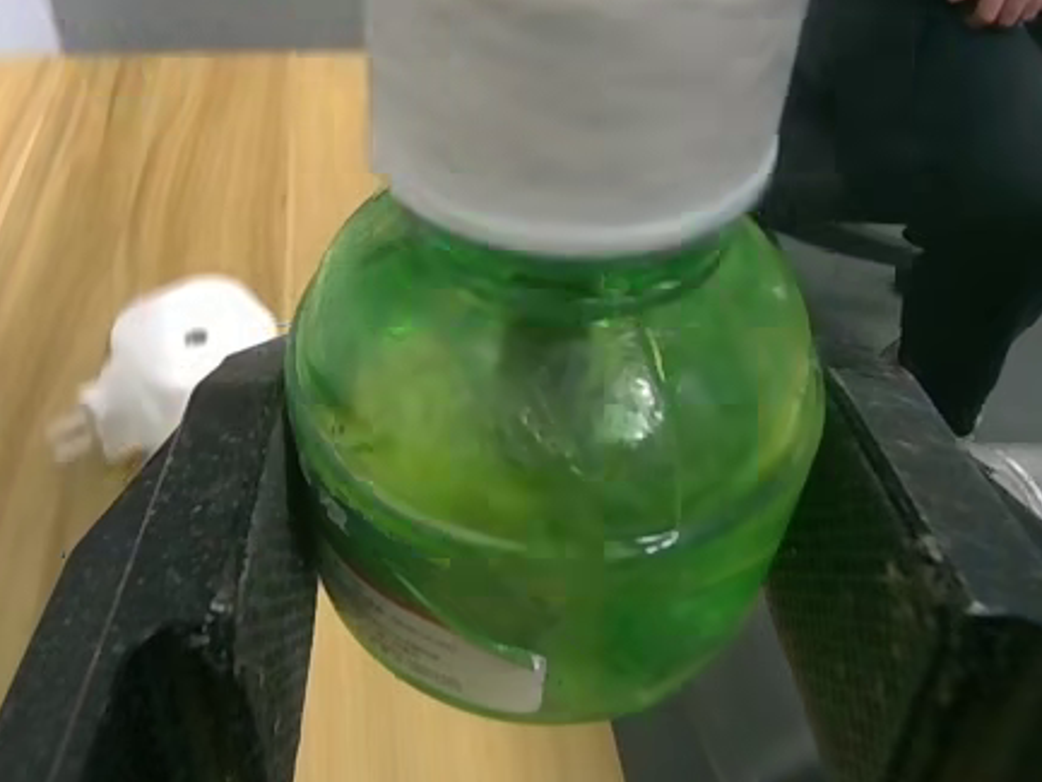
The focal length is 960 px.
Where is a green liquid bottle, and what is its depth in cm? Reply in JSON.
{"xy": [559, 451], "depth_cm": 6.3}
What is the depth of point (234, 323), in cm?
35.6
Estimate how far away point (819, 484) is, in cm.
7.6
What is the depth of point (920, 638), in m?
0.061
